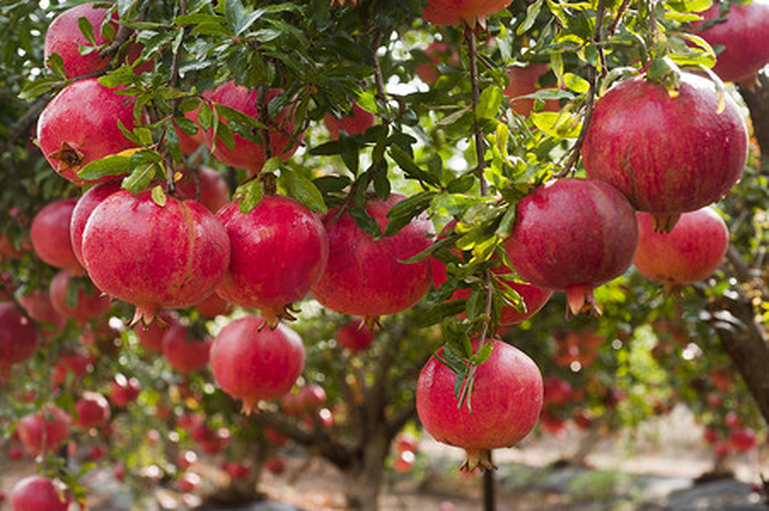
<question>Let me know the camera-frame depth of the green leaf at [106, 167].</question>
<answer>30.5 inches.</answer>
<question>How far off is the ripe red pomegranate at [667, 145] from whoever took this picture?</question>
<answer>27.8 inches.</answer>
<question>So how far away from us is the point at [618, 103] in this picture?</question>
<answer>28.6 inches.</answer>
